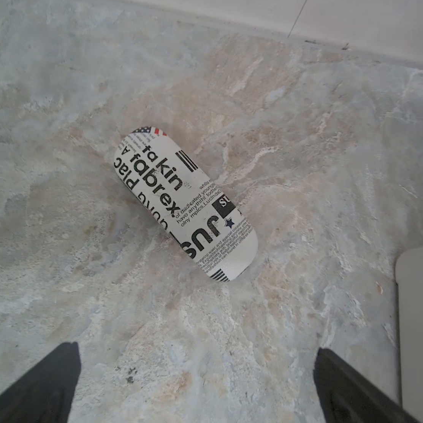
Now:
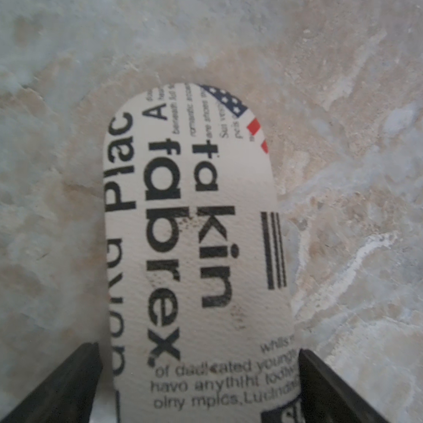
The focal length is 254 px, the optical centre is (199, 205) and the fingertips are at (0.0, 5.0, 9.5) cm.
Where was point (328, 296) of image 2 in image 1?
[241, 174]
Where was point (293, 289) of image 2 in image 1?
[221, 171]
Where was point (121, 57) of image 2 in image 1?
[137, 90]
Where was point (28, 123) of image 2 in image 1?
[106, 117]
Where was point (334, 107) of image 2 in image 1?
[236, 94]
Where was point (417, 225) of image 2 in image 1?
[291, 142]
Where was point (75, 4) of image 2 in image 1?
[119, 75]
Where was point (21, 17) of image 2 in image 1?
[101, 83]
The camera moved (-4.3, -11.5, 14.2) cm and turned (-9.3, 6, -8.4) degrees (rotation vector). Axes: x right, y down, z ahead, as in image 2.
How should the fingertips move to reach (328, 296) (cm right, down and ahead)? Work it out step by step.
Match in image 1: (241, 174)
Lens distortion: small
With the camera's turn undone = (241, 174) rotated by (9.3, -6, 8.4) degrees = (222, 136)
Shift in y = 136 - 296 = -160 px
Pixels from centre = 136 - 205 = -69 px
Depth = (focal length × move down - pixels from centre × move ahead) / shift = (254 × (-11.5) - (-69) × 14.2) / (-160) = (-2921 - (-979.8)) / (-160) = -1941.2 / (-160) = 12.1 cm
Right of the camera ≈ 6.2 cm
Down from the camera ≈ 4.0 cm
Offset = (right, down, depth) - fingertips = (6.2, 4.0, 12.1) - (0.0, 5.0, 9.5) = (6.2, -1.0, 2.6) cm
Would closing now pinch that exact spot? no
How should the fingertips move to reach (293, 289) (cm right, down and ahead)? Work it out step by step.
Match in image 1: (221, 171)
Lens distortion: small
With the camera's turn undone = (221, 171) rotated by (9.3, -6, 8.4) degrees = (203, 130)
Shift in y = 130 - 289 = -159 px
Pixels from centre = 130 - 205 = -75 px
Depth = (focal length × move down - pixels from centre × move ahead) / shift = (254 × (-11.5) - (-75) × 14.2) / (-159) = (-2921 - (-1065)) / (-159) = -1856 / (-159) = 11.7 cm
Right of the camera ≈ 4.3 cm
Down from the camera ≈ 3.6 cm
Offset = (right, down, depth) - fingertips = (4.3, 3.6, 11.7) - (0.0, 5.0, 9.5) = (4.3, -1.4, 2.2) cm
Would closing now pinch that exact spot? no
